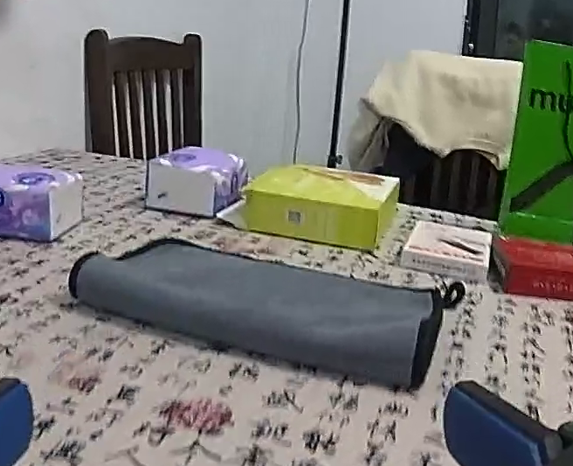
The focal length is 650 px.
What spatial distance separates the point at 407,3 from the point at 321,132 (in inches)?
21.93

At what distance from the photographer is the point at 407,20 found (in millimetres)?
2170

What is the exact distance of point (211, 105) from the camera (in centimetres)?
179.4

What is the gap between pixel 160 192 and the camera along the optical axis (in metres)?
0.840

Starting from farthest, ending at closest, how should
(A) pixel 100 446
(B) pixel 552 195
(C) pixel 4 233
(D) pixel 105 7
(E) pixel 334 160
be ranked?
(E) pixel 334 160 > (D) pixel 105 7 > (B) pixel 552 195 > (C) pixel 4 233 > (A) pixel 100 446

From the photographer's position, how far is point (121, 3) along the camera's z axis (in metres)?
1.344

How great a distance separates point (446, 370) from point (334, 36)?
1813 millimetres

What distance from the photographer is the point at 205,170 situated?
0.820m

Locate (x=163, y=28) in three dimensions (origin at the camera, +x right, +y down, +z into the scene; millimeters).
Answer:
(-296, -501, 1516)

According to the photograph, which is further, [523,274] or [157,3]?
[157,3]

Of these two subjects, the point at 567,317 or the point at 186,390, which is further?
the point at 567,317

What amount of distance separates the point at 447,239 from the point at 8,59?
31.96 inches

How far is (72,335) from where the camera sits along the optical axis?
48.6cm

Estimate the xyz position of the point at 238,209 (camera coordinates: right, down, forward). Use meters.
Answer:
(-0.063, -0.031, 0.864)

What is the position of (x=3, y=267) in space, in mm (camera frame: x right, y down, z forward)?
(-280, 35, 602)

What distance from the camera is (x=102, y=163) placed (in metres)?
1.125

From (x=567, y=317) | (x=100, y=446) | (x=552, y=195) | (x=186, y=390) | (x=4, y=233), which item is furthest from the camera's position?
(x=552, y=195)

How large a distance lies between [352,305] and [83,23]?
0.976 meters

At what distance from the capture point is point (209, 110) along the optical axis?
5.847 ft

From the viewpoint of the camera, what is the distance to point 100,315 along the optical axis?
0.528 m

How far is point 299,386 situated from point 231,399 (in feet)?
0.178

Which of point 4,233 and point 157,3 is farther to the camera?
point 157,3

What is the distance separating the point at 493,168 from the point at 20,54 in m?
1.179
